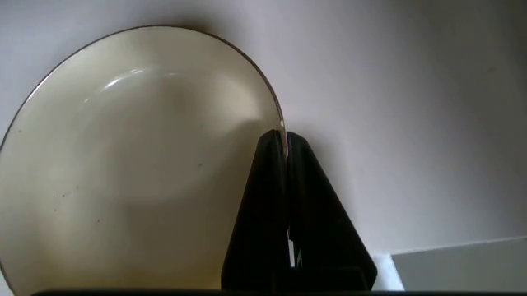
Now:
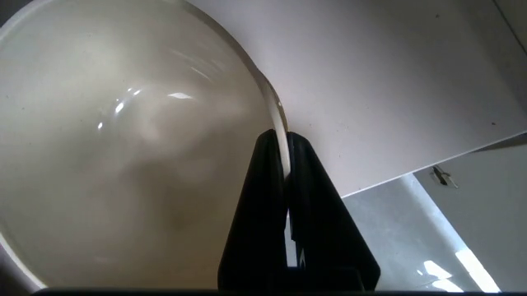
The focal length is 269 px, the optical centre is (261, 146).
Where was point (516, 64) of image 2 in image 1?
out of view
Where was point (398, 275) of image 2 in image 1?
out of view
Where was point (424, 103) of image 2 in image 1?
[453, 165]
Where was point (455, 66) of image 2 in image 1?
[497, 130]
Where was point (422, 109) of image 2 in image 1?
[450, 172]
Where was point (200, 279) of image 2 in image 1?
out of view
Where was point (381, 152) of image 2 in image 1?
[391, 213]
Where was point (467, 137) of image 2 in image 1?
[495, 220]
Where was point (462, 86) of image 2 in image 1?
[500, 157]
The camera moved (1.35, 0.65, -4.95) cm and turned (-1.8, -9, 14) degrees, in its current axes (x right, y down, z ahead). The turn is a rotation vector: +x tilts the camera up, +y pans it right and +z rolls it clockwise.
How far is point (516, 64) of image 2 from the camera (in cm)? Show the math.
In image 1: out of view, so can't triangulate
Depth ≈ 15.3 cm
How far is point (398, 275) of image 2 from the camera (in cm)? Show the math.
In image 1: out of view, so can't triangulate
Depth ≈ 51.8 cm
